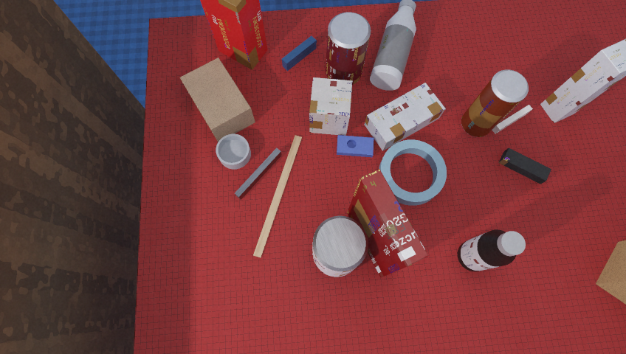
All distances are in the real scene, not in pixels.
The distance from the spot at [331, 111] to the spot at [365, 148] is 3.8 inches.
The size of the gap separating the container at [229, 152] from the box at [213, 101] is 0.2 inches.
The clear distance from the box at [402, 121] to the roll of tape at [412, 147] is 0.2 inches.
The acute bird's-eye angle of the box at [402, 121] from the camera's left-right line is 31°.
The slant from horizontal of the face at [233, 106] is 0°.
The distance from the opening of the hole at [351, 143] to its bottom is 0.4 inches.
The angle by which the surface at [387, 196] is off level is 0°.
